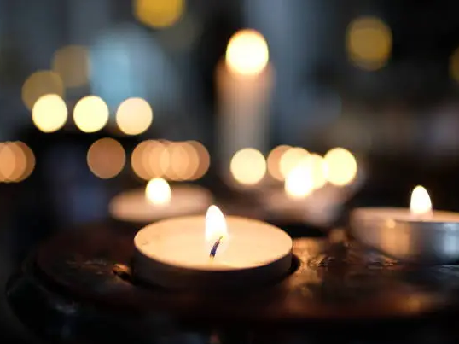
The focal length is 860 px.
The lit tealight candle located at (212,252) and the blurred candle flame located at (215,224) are 9mm apart.
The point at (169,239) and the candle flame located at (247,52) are 187mm apart.
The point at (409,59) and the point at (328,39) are 65mm apart.
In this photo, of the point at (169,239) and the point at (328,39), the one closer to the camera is the point at (169,239).
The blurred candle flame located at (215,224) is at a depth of 225mm.
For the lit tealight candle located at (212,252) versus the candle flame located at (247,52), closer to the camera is the lit tealight candle.
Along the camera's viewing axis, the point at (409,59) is 515mm out.
